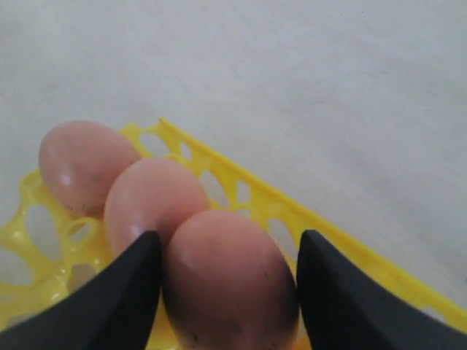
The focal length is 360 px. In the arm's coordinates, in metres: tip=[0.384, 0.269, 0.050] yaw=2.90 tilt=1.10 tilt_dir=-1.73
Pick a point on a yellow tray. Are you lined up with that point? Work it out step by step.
Yellow tray: at (268, 207)
Going straight down, the gripper lands at: (230, 255)
Gap right in the image ≈ 0.013 m
Gap up in the image ≈ 0.058 m
Image right, in the arm's axes = (cos(yaw), sin(yaw)) = (cos(2.90), sin(2.90)) = (-0.971, 0.239)
Image up, in the arm's axes = (-sin(yaw), cos(yaw)) = (-0.239, -0.971)
Move = gap right × image right + gap up × image up = 0.013 × (-0.971, 0.239) + 0.058 × (-0.239, -0.971) = (-0.026, -0.053) m
Target = tip + move = (0.384, 0.269) + (-0.026, -0.053) = (0.358, 0.216) m
Distance to move = √((-0.026)² + (-0.053)²) = 0.059 m
Lined up (within 0.02 m)? 0.059 ≥ 0.02, so no
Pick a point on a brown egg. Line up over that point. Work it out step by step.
Brown egg: at (229, 288)
Going straight down, the gripper lands at: (230, 255)
Gap right in the image ≈ 0.002 m
Gap up in the image ≈ -0.018 m
Image right, in the arm's axes = (cos(yaw), sin(yaw)) = (cos(2.90), sin(2.90)) = (-0.971, 0.239)
Image up, in the arm's axes = (-sin(yaw), cos(yaw)) = (-0.239, -0.971)
Move = gap right × image right + gap up × image up = 0.002 × (-0.971, 0.239) + (-0.018) × (-0.239, -0.971) = (0.002, 0.018) m
Target = tip + move = (0.384, 0.269) + (0.002, 0.018) = (0.386, 0.287) m
Distance to move = √(0.002² + 0.018²) = 0.018 m
Lined up before the move (within 0.02 m)? 0.018 < 0.02, so yes
